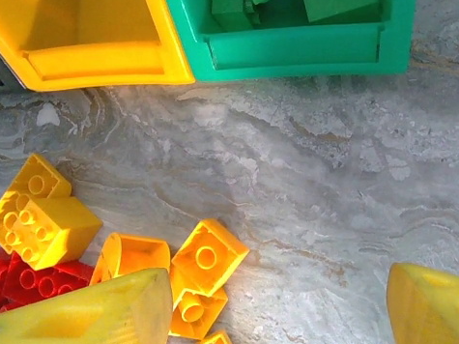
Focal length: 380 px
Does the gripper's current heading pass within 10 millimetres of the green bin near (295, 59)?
no
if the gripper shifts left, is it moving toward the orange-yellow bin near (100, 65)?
yes
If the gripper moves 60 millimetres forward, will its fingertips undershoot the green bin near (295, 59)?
yes
